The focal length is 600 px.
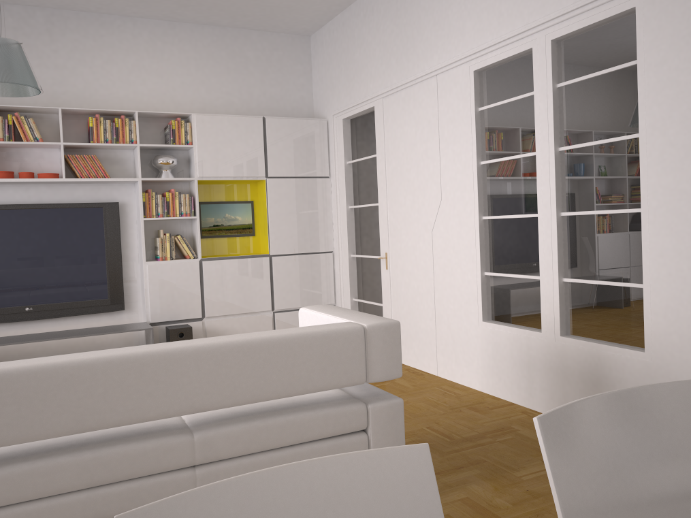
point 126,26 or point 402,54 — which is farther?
point 126,26

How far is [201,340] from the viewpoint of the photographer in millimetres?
2386

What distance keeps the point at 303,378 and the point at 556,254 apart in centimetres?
204

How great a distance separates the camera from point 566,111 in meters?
3.68

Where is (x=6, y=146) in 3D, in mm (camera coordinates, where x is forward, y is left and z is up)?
(5506, 3101, 1028)

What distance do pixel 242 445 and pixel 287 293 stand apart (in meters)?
4.14

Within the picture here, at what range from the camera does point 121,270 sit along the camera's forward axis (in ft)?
19.6

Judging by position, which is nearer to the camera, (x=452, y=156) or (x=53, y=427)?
(x=53, y=427)

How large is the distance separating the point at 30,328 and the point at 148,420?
4.14 m

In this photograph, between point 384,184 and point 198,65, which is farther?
point 198,65

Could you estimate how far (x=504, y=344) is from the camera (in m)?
4.27

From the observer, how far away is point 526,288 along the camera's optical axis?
13.5 feet

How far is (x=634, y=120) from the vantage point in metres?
3.26

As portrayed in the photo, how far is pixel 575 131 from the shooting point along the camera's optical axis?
3628 mm

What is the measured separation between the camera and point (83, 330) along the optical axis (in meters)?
5.53

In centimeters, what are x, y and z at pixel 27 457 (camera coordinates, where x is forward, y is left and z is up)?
(212, 111, -69)

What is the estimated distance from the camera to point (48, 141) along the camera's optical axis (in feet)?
18.8

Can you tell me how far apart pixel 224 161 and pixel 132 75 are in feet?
4.19

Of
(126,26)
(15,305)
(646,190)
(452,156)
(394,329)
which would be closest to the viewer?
(394,329)

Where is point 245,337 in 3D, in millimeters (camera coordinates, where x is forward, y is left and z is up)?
(2406, 398, -314)

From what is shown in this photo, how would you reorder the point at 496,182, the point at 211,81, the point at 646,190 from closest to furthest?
1. the point at 646,190
2. the point at 496,182
3. the point at 211,81

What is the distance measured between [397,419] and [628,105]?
2.12 metres

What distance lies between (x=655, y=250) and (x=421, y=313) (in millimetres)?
2337
